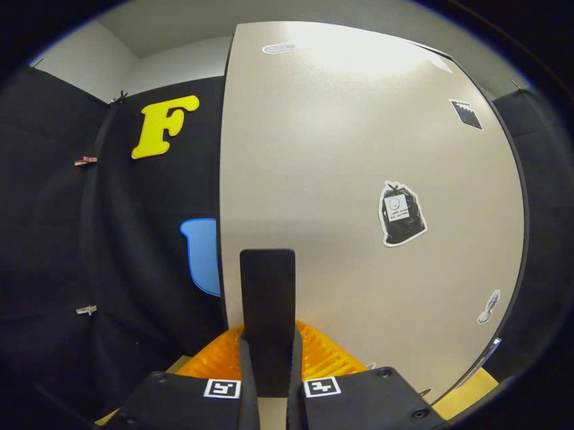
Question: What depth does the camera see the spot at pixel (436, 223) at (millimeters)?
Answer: 148 mm

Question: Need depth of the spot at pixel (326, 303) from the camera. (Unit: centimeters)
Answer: 14 cm

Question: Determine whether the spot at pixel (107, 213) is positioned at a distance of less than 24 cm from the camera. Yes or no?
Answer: no

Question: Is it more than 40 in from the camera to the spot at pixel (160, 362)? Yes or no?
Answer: no

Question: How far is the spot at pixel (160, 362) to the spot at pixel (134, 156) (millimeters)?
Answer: 953 mm

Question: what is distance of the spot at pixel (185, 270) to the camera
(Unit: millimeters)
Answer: 648 mm

